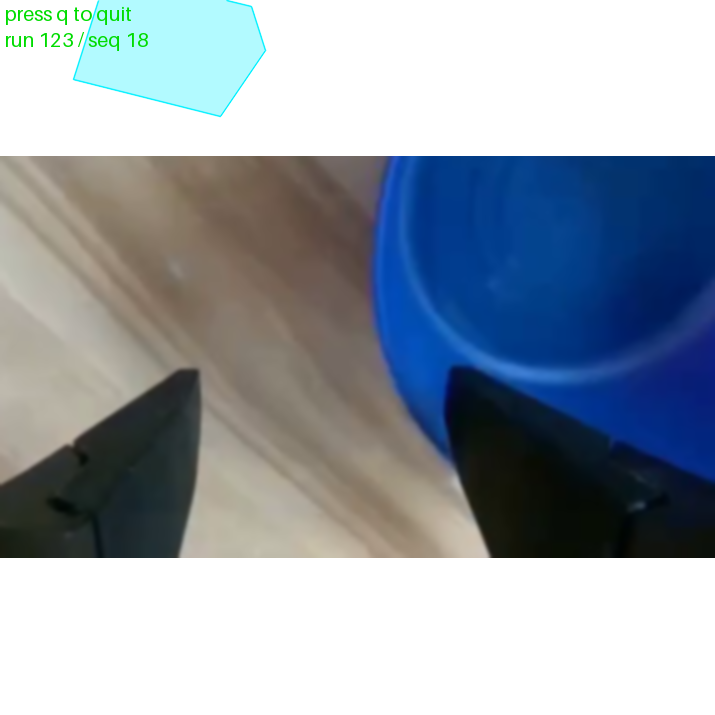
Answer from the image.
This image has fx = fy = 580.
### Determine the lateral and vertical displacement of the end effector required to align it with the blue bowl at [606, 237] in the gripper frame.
right by 3 inches / up by 1 inch

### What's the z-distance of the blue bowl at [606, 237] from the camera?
6 inches

